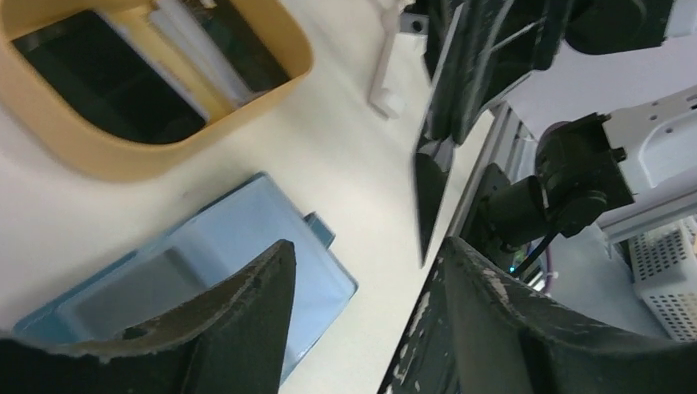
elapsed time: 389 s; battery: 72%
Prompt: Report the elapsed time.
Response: 389 s

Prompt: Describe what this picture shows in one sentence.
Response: A wrist camera looks past two dark gripper fingers at a white table holding a flat blue item and a tan, round-cornered tray with dark and pale items in it, with black and white robot parts nearby.

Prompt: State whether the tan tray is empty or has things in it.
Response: The tan tray has things in it.

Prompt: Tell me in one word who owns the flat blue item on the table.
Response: Unknown.

Prompt: I need to know: is the oval wooden tray at (x=95, y=158) over 9.1 cm from the camera?
Response: Yes

